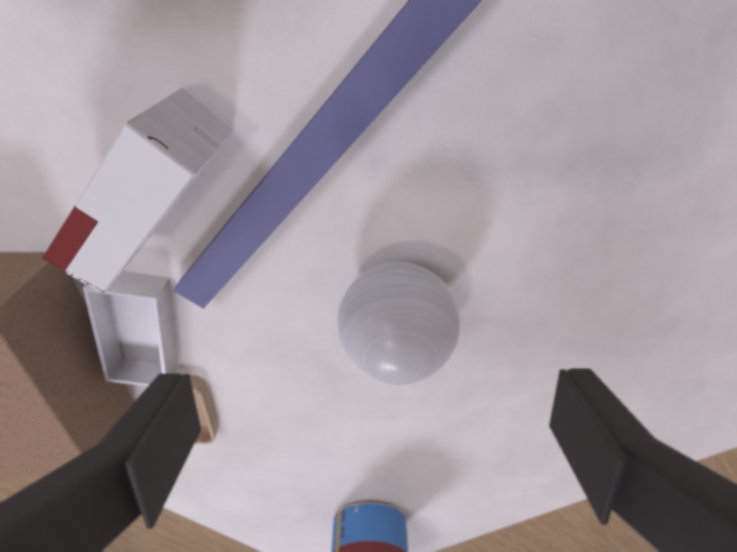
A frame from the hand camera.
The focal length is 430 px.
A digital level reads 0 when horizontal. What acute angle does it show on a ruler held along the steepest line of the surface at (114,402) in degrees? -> 90 degrees
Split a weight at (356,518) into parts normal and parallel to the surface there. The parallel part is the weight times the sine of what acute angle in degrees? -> 90 degrees
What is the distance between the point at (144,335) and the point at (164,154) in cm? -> 17 cm
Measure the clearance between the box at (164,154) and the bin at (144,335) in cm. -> 3 cm
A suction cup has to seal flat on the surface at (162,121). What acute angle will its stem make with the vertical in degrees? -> 90 degrees
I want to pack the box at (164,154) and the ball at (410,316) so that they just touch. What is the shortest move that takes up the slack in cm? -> 9 cm
